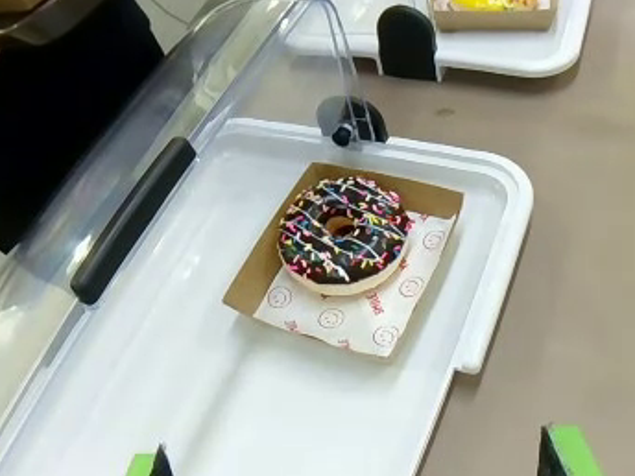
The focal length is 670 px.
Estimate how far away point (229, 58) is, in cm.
38.4
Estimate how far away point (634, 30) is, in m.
0.604
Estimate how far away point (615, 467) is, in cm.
37.3
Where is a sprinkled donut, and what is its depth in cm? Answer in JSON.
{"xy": [344, 231], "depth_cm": 46.9}
